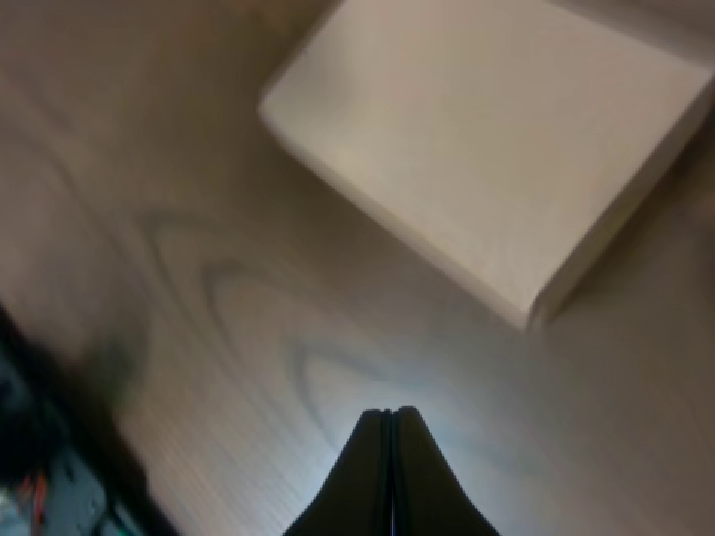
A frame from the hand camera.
What's the distance to pixel <125, 389> from the camera position?
Answer:
423mm
Need depth of pixel <461, 442> from the camera.
Answer:
301mm
Less than 990mm from the camera: is that where pixel <40, 212> is? Reply YES or NO.
Answer:
YES
Is pixel <294, 174> at less than 300mm from the camera? Reply YES or NO.
Answer:
NO
Would you say pixel <246, 72> or pixel <154, 23> is farther from the camera?
Answer:
pixel <154, 23>
